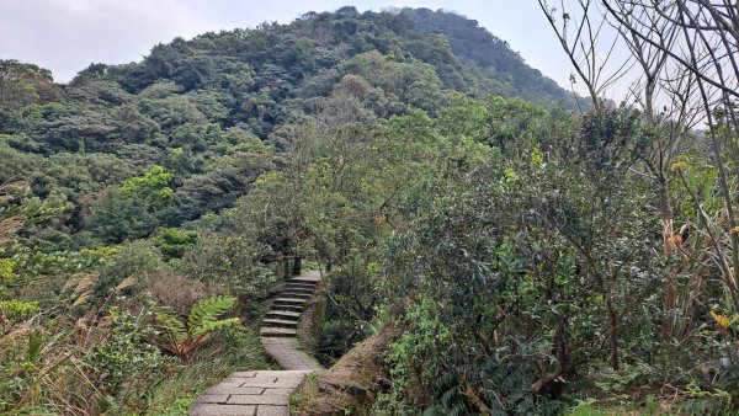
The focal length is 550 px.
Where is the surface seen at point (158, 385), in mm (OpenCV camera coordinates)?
(-2029, 1710, 5281)

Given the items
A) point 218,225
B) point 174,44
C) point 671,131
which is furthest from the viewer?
point 174,44

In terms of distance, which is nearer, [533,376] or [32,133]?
[533,376]

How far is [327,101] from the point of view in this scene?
96.9ft

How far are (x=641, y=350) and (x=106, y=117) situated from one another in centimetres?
2964

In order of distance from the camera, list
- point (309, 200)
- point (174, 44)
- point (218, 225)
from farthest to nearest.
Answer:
1. point (174, 44)
2. point (218, 225)
3. point (309, 200)

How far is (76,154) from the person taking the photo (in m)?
24.0

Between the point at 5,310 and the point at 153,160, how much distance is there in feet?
74.7

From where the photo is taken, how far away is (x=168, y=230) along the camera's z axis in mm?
17438

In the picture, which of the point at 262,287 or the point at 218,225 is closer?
the point at 262,287

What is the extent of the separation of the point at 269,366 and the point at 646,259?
20.1 feet

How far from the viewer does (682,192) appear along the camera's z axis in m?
5.03

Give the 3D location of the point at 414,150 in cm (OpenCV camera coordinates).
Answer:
(91, -116, 1116)

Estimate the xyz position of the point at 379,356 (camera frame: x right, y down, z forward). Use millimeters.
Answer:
(107, 1514, 5609)

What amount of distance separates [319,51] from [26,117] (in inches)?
951

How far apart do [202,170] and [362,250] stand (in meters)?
16.6

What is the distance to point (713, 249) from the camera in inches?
155

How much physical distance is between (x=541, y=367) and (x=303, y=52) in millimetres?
42680

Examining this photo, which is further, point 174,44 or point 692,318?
point 174,44

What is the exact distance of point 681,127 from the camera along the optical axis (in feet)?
16.1

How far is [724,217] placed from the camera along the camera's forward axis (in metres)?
4.21

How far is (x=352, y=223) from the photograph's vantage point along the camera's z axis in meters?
9.95

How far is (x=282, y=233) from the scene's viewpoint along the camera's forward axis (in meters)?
11.8
